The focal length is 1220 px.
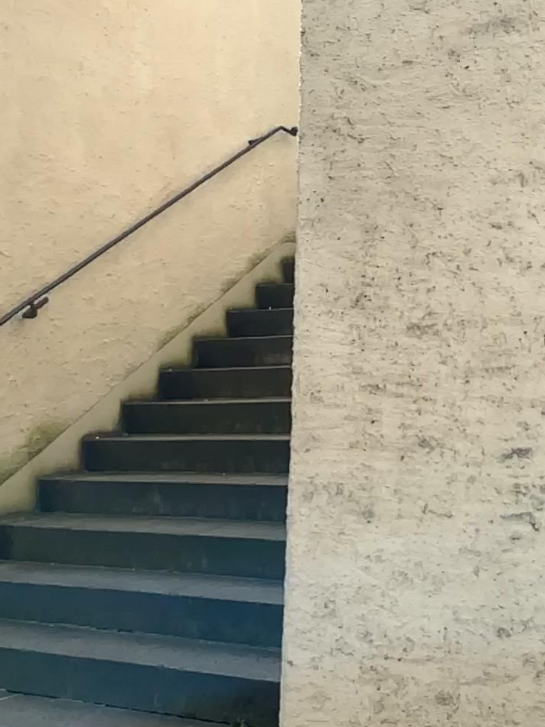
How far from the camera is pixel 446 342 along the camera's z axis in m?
3.13

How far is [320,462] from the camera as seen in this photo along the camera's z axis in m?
3.18

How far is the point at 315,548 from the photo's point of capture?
317 centimetres

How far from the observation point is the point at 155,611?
15.6 feet

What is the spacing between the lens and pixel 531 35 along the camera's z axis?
313 cm

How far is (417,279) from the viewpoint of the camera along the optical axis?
3168 millimetres

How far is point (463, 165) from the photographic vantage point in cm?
316

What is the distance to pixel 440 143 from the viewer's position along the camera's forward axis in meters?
3.18

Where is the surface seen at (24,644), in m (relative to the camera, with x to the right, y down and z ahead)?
(-0.95, 1.08, 4.70)

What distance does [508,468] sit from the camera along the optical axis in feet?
10.1
